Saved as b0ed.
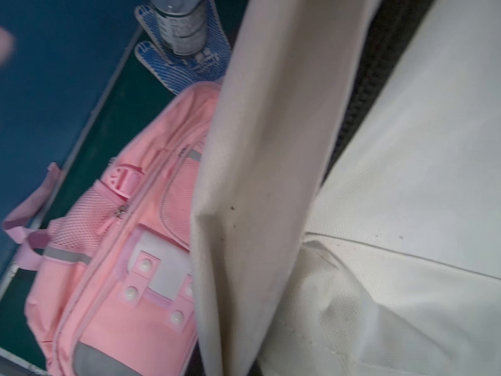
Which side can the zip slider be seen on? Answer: left
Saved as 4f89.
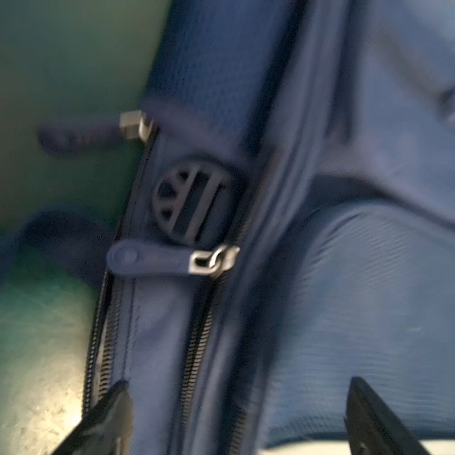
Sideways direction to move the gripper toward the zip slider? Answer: left
